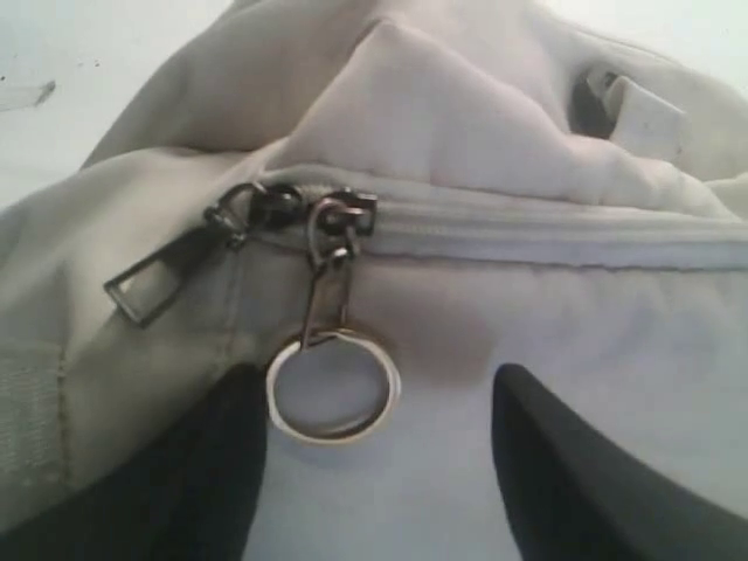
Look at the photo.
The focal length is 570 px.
Lateral offset, tool tip to the grey main zip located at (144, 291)? Give it in cm. Answer in JSON. Use signs: + is right. Answer: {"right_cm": -4.4}
Please tell me the depth of the grey main zip as seen from the camera. Give it in cm. Answer in JSON. Answer: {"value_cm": 10.9}
